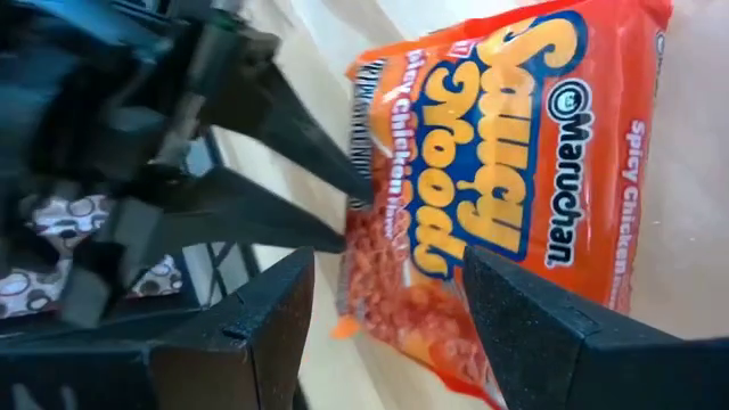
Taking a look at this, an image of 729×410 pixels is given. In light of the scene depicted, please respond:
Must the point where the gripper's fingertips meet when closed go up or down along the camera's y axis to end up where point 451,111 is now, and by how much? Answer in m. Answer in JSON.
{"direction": "up", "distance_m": 0.050}

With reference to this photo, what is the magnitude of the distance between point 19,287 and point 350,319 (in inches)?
87.43

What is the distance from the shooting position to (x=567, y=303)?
6.9 centimetres

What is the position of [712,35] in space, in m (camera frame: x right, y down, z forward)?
(0.103, -0.049, 0.108)

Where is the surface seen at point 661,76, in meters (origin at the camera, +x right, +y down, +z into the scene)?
(0.095, -0.040, 0.116)

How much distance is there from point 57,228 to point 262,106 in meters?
2.44

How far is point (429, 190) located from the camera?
13.4 cm

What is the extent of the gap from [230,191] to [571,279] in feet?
0.43

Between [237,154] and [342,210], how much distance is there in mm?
136

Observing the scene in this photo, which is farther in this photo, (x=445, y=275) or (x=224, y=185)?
(x=224, y=185)

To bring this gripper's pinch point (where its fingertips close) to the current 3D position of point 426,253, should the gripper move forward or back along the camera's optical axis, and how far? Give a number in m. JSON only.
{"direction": "forward", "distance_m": 0.026}

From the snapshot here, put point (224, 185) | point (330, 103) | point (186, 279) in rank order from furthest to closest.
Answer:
point (186, 279) > point (330, 103) > point (224, 185)

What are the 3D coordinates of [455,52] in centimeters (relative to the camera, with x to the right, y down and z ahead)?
(3.2, -5.2, 12.6)

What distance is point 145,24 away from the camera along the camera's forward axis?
12.8 cm

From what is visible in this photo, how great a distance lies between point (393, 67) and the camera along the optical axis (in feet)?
0.49

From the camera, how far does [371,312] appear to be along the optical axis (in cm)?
16.0

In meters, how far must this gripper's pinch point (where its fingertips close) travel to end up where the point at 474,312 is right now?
0.03

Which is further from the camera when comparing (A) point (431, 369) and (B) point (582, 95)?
(A) point (431, 369)

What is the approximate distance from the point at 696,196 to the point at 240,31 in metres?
0.15

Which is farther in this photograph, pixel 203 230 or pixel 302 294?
pixel 203 230

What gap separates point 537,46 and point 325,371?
0.675 feet

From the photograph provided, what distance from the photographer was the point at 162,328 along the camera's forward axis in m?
2.05

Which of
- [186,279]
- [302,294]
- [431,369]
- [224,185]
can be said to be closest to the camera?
[302,294]

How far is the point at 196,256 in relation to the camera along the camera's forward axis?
7.803 feet

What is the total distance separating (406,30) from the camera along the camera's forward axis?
18.8cm

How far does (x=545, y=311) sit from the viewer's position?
0.07 metres

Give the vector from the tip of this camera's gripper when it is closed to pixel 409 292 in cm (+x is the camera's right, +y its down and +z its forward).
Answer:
(0.8, 1.6, 3.4)
